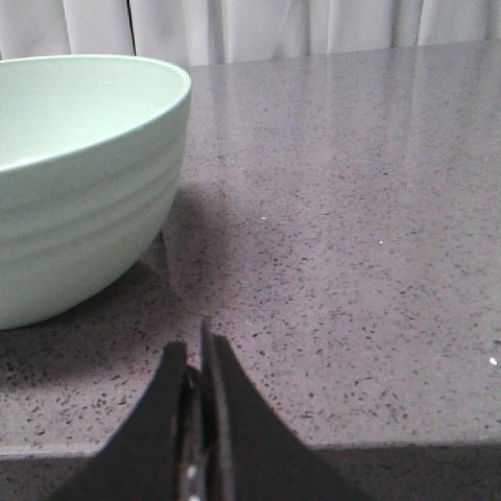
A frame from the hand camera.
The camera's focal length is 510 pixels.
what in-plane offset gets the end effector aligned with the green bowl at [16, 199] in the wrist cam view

5.7 cm left, 2.6 cm up

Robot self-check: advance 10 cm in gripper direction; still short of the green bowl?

no

